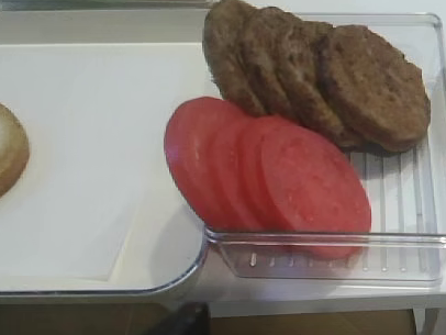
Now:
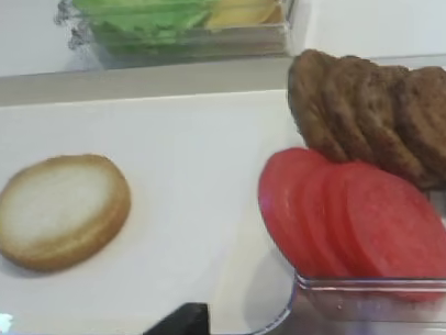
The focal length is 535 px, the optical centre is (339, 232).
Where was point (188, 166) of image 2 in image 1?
[96, 117]
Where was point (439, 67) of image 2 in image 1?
[365, 26]
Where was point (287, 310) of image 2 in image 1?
[195, 265]
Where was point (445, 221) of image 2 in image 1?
[364, 181]
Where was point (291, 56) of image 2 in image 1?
[211, 5]
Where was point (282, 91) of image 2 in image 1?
[199, 44]
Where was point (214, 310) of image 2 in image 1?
[120, 267]
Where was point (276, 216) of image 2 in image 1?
[184, 165]
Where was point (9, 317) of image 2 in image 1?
out of view
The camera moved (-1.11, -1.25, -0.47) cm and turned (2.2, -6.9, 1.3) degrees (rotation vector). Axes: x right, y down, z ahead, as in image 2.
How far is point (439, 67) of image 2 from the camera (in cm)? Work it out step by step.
Match in image 1: (365, 26)
Lens distortion: small
Corrected for the turn = (365, 26) rotated by (-2.2, 6.9, -1.3) degrees = (425, 46)
Parallax in y = 46 − 67 = -21 px
Pixels from centre = 46 − 232 = -186 px
Depth = (focal length × move down − pixels from centre × move ahead) / parallax = (535 × (-1.25) − (-186) × (-0.47)) / (-21) = (-668.75 − 87.42) / (-21) = -756.17 / (-21) = 36.0 cm
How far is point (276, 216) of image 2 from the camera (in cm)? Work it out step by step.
Match in image 1: (184, 165)
Lens distortion: small
Corrected for the turn = (184, 165) rotated by (-2.2, 6.9, -1.3) degrees = (251, 190)
Parallax in y = 190 − 216 = -26 px
Pixels from centre = 190 − 232 = -42 px
Depth = (focal length × move down − pixels from centre × move ahead) / parallax = (535 × (-1.25) − (-42) × (-0.47)) / (-26) = (-668.75 − 19.74) / (-26) = -688.49 / (-26) = 26.5 cm
